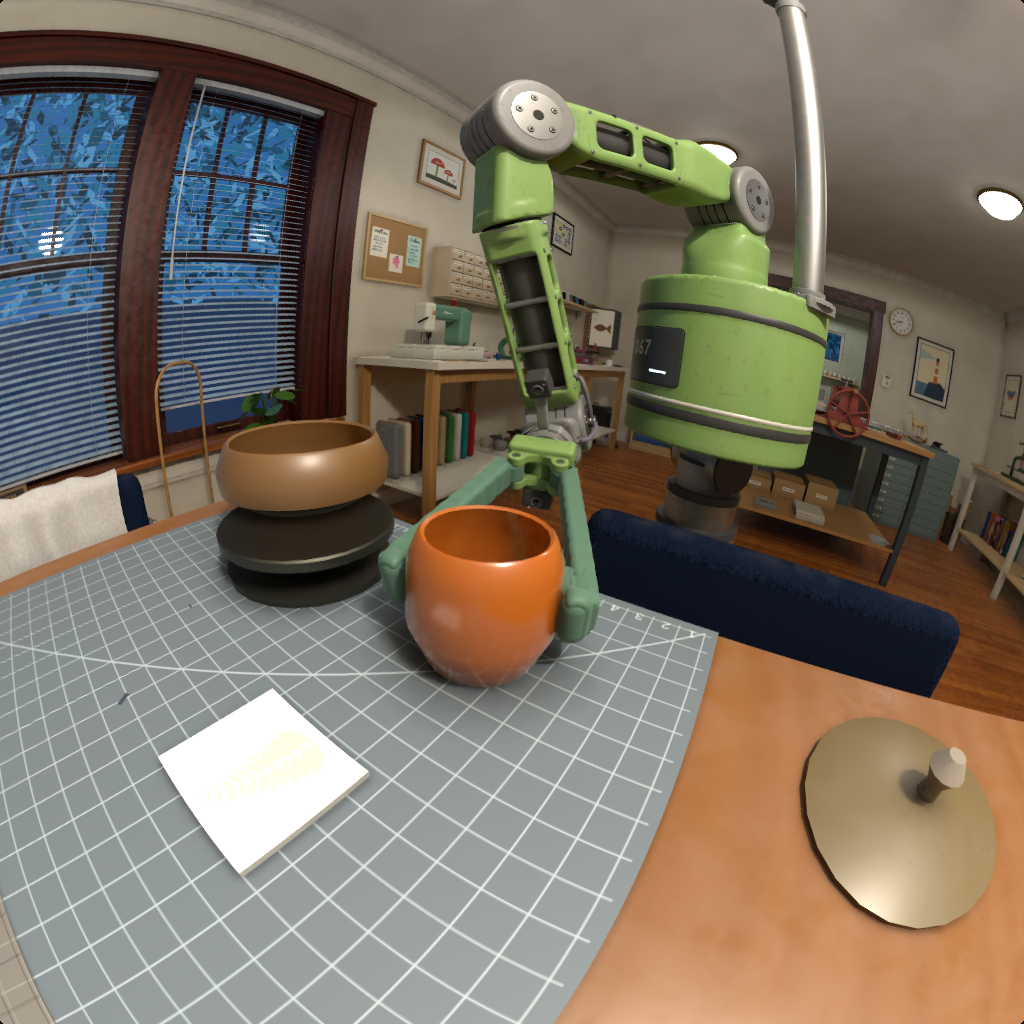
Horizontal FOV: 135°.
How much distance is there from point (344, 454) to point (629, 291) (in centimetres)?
496.5

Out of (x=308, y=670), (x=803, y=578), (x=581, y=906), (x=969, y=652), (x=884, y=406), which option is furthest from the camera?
(x=884, y=406)

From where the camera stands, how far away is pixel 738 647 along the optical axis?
13.41 inches

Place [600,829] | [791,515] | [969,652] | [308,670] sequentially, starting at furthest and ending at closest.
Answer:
[791,515], [969,652], [308,670], [600,829]

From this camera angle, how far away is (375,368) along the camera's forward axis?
7.099 ft

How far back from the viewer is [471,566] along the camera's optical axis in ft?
0.784

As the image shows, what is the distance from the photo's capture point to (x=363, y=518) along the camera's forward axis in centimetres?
40.9

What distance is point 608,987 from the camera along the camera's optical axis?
0.333 feet

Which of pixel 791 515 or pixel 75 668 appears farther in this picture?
pixel 791 515

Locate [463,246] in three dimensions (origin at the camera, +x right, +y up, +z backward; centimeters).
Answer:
(-31.0, 169.9, -241.9)

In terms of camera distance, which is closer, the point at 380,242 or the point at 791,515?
the point at 380,242

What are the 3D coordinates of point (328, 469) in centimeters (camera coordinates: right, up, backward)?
(-16.9, 3.9, -37.6)

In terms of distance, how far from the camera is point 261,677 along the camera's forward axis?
0.842 ft

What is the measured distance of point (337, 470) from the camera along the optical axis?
382 mm

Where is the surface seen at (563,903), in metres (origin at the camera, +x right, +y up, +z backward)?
(0.024, -0.181, -0.143)

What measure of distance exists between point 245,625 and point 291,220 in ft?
6.823

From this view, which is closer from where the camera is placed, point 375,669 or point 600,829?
point 600,829

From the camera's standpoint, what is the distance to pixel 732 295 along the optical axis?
49.2 cm

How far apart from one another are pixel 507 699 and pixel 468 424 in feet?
8.140

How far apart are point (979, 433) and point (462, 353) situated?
5.314m

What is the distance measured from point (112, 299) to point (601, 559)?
72.67 inches

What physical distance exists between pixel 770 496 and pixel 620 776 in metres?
2.989

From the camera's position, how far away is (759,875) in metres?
0.146
